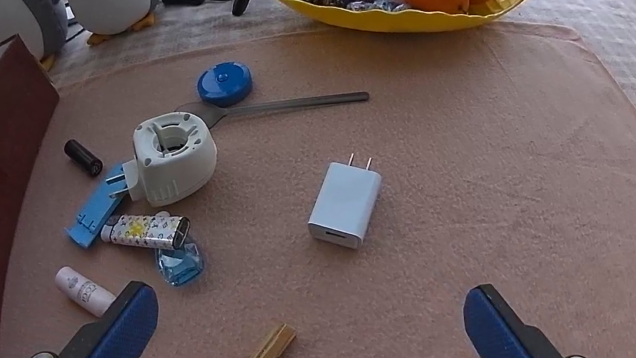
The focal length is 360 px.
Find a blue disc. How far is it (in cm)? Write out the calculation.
Position in the image: (224, 85)
Edges: (199, 96), (250, 72)
Span in pixels = sqrt((250 - 199)**2 + (96 - 72)**2) = 56 px
Actual span ~ 5.0 cm
Distance from the camera = focal length * actual span / span in pixels = 360 * 5.0 / 56 = 32.1 cm
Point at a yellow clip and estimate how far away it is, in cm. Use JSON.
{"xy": [280, 338], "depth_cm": 19.0}
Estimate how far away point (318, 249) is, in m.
0.232
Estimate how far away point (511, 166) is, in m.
0.251
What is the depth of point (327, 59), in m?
0.334
